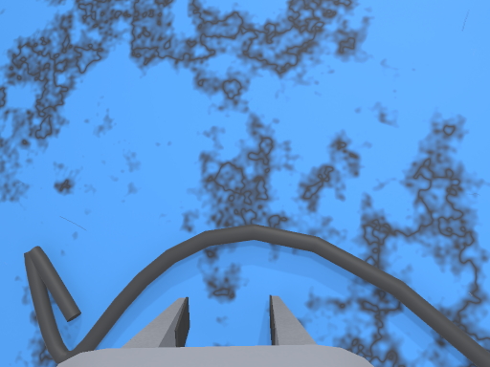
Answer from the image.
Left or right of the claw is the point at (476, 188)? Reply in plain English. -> That's right.
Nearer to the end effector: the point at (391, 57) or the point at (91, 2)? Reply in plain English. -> I'd say the point at (391, 57).
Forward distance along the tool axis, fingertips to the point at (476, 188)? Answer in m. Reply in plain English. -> 0.005 metres more.
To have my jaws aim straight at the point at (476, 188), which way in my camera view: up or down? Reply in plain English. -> Move the hand up.
